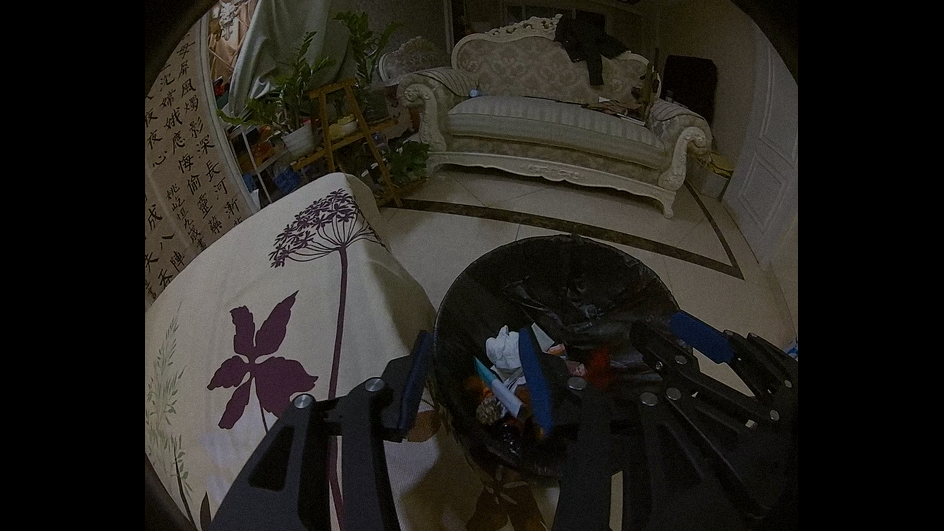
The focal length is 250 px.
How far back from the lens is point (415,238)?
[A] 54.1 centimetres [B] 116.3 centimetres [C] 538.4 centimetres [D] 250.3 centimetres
B
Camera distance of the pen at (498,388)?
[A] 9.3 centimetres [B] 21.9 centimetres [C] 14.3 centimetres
B
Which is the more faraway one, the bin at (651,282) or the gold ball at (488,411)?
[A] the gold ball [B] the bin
B
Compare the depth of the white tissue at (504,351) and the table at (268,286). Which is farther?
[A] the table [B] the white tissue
B
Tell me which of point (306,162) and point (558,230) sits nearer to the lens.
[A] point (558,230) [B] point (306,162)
B
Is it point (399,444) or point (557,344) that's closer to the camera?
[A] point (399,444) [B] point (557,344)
A
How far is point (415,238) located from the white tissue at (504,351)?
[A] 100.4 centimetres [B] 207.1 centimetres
A
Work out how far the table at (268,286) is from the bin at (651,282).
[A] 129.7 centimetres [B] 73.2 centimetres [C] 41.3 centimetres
C
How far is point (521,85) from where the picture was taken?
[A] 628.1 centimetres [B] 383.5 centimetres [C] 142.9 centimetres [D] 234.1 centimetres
C
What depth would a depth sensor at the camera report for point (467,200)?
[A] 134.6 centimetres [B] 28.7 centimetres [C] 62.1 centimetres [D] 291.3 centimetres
A
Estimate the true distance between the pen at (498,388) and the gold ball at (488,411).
2.5 centimetres
